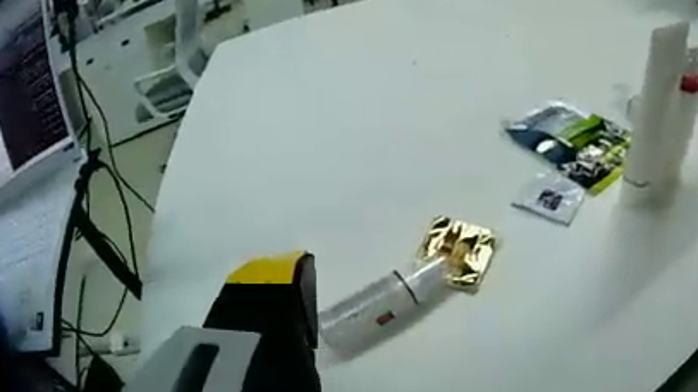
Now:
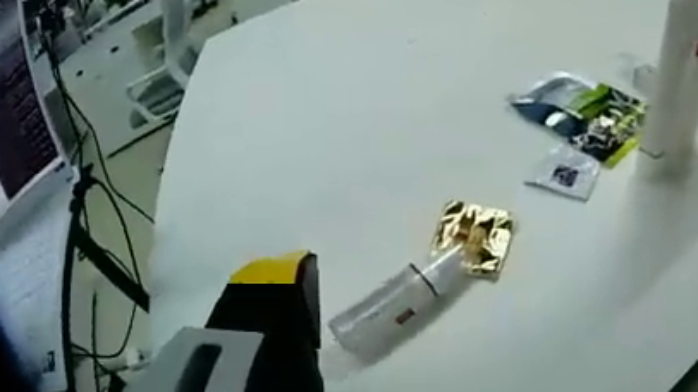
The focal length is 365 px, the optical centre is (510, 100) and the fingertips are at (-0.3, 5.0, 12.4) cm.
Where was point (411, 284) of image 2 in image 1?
[394, 290]
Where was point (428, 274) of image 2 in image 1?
[411, 282]
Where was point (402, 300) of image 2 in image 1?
[384, 303]
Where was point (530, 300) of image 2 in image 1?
[513, 314]
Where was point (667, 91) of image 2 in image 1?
[651, 123]
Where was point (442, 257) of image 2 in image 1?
[425, 267]
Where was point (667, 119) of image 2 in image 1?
[651, 150]
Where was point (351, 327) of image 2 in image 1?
[333, 324]
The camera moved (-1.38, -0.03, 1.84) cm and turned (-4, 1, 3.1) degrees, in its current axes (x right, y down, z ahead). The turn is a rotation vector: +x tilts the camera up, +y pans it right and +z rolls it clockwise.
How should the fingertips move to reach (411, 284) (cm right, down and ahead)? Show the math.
In image 1: (394, 290)
Lens distortion: too large to triangulate
Depth by eye ~ 22.9 cm
Right of the camera ~ -7.0 cm
Down from the camera ~ 13.1 cm
Offset = (right, down, depth) - fingertips = (-7.0, 13.1, 22.9) - (-0.3, 5.0, 12.4) = (-6.7, 8.1, 10.5) cm
Is that point where the fingertips would close? no
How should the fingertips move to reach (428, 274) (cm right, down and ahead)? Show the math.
In image 1: (411, 282)
Lens distortion: too large to triangulate
Depth by eye ~ 23.9 cm
Right of the camera ~ -5.9 cm
Down from the camera ~ 12.6 cm
Offset = (right, down, depth) - fingertips = (-5.9, 12.6, 23.9) - (-0.3, 5.0, 12.4) = (-5.6, 7.6, 11.5) cm
Is that point where the fingertips would close? no
